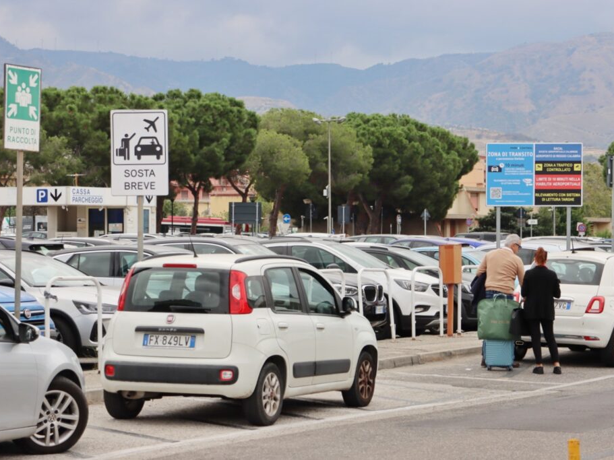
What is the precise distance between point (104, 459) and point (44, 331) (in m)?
5.30

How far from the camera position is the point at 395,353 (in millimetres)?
16380

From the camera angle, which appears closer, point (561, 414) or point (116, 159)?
point (561, 414)

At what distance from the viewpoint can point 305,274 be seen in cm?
1104

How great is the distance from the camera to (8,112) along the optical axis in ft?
38.5

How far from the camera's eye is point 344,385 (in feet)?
36.9

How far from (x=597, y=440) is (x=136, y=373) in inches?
159

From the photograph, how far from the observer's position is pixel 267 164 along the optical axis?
246 ft

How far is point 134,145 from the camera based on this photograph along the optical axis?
13101 mm

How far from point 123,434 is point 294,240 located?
1224cm

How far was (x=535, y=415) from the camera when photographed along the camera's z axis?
10.9 m

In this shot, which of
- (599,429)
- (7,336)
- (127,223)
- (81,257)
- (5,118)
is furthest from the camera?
(127,223)

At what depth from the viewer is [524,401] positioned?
1207cm

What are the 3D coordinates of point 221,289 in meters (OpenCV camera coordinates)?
(-0.76, 0.54, 9.79)

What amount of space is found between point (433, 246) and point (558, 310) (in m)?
15.9

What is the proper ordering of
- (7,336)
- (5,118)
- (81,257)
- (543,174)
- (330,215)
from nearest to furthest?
1. (7,336)
2. (5,118)
3. (81,257)
4. (543,174)
5. (330,215)

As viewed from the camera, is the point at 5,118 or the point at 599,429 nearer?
the point at 599,429

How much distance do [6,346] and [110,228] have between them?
5292 centimetres

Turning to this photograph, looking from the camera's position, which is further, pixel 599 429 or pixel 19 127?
pixel 19 127

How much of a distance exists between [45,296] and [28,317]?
36.5 inches

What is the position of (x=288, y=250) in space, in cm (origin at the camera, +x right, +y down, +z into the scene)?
(-37, 40, 2126)

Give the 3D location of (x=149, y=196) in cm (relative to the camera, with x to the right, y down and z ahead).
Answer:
(-210, -44, 1464)

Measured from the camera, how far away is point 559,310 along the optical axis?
1579 centimetres
